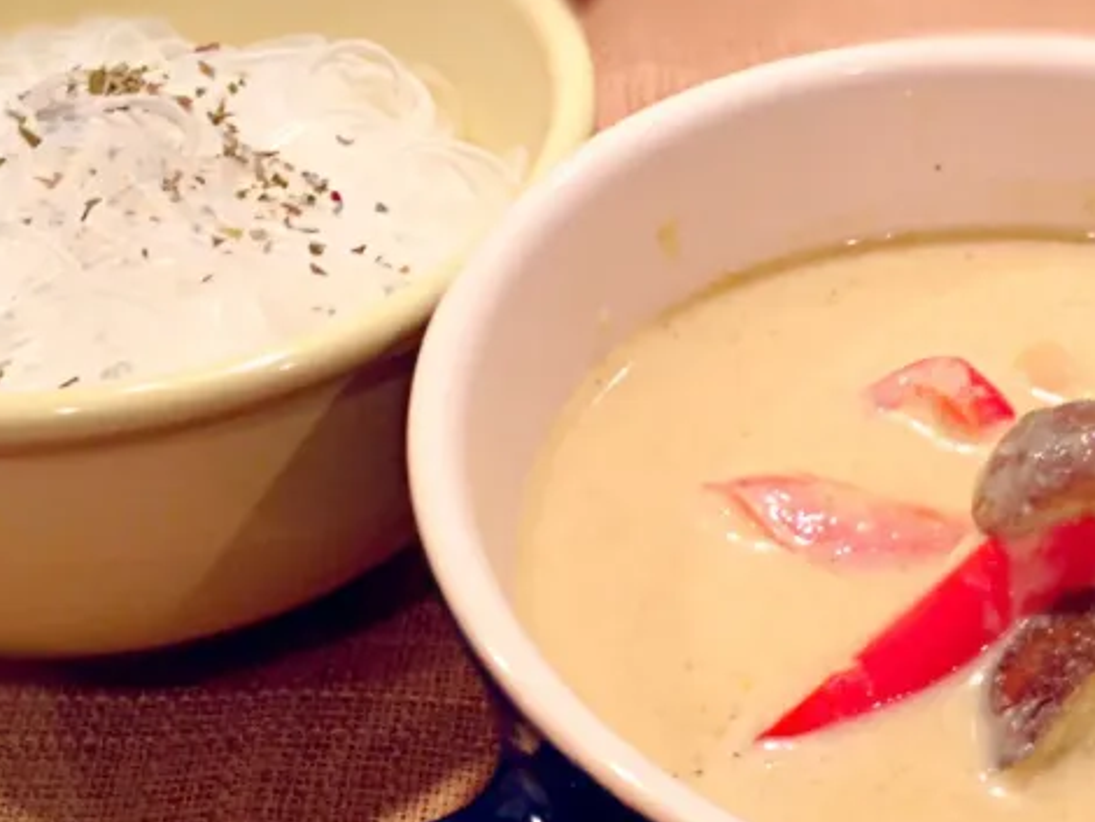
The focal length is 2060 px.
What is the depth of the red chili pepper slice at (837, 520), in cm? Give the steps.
Edge pixels: (708, 489), (948, 553)
Physical size ≈ 2.9 cm
Size in pixels = √((948 − 708)² + (553 − 489)²) = 248 px
Distance from the camera = focal length × physical size / size in pixels = 2060 × 2.9 / 248 = 24.1 cm
